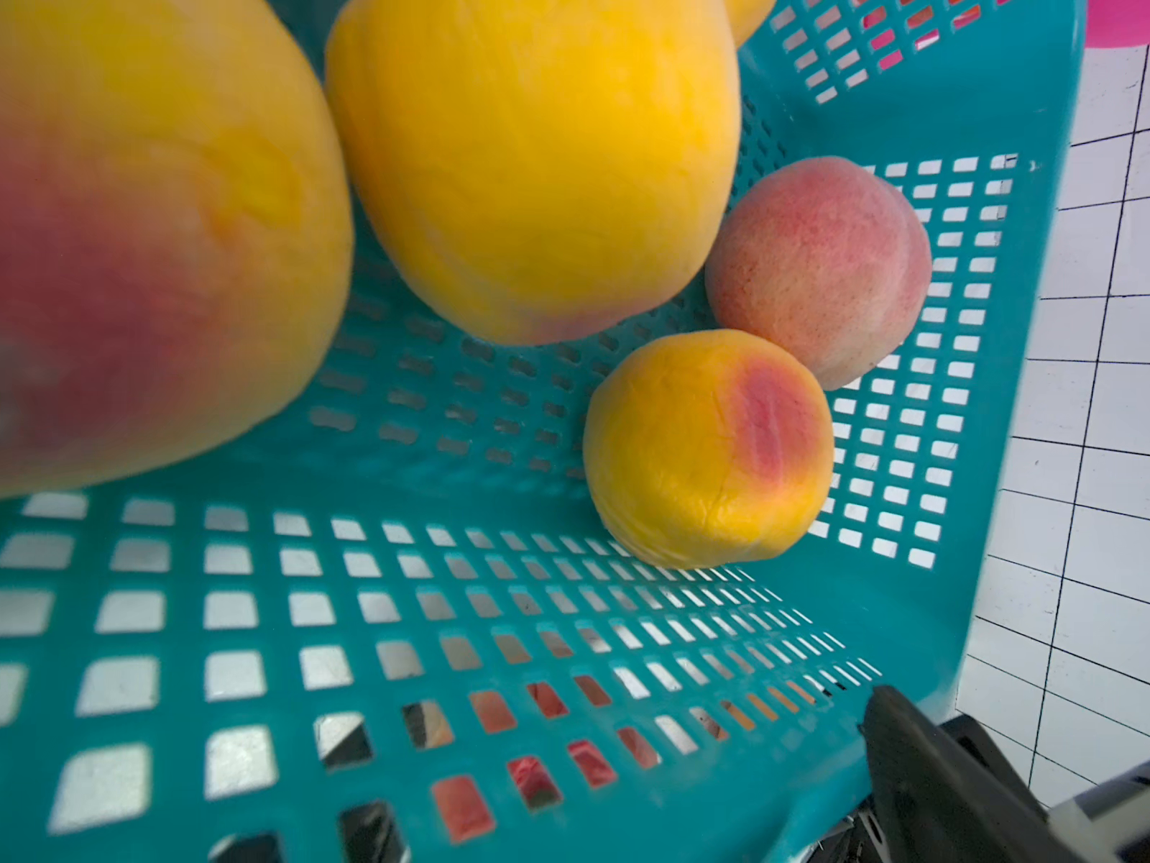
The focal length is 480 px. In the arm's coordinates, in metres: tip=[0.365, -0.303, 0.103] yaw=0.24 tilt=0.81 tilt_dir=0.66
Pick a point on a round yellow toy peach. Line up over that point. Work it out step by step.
Round yellow toy peach: at (138, 208)
Going straight down, the gripper lands at: (591, 678)
Offset right in the image ≈ -0.059 m
Offset up in the image ≈ 0.080 m
Image right, in the arm's axes = (cos(yaw), sin(yaw)) = (cos(0.24), sin(0.24)) = (0.971, 0.238)
Image up, in the arm's axes = (-sin(yaw), cos(yaw)) = (-0.238, 0.971)
Move = offset right × image right + offset up × image up = -0.059 × (0.971, 0.238) + 0.080 × (-0.238, 0.971) = (-0.076, 0.064) m
Goal = tip + move = (0.365, -0.303) + (-0.076, 0.064) = (0.289, -0.239) m
Length of the move = √((-0.076)² + 0.064²) = 0.099 m
Already lined up (within 0.02 m)? 0.099 ≥ 0.02, so no
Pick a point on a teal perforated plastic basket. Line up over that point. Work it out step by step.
Teal perforated plastic basket: at (330, 642)
Going straight down, the gripper lands at: (591, 678)
Offset right in the image ≈ -0.043 m
Offset up in the image ≈ 0.018 m
Image right, in the arm's axes = (cos(yaw), sin(yaw)) = (cos(0.24), sin(0.24)) = (0.971, 0.238)
Image up, in the arm's axes = (-sin(yaw), cos(yaw)) = (-0.238, 0.971)
Move = offset right × image right + offset up × image up = -0.043 × (0.971, 0.238) + 0.018 × (-0.238, 0.971) = (-0.046, 0.007) m
Goal = tip + move = (0.365, -0.303) + (-0.046, 0.007) = (0.319, -0.296) m
Length of the move = √((-0.046)² + 0.007²) = 0.047 m
Already lined up (within 0.02 m)? 0.047 ≥ 0.02, so no
